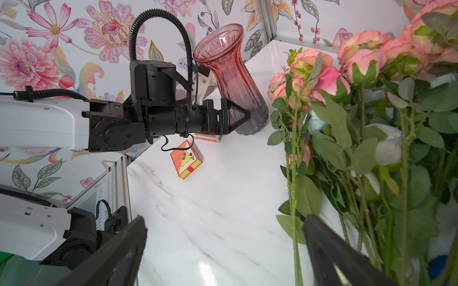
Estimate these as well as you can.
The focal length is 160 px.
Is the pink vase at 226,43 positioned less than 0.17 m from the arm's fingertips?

nope

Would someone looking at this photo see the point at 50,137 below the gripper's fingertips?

nope

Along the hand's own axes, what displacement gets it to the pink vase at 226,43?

0.003 m to the right, 0.101 m up, 0.279 m forward

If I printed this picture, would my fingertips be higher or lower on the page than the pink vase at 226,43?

lower

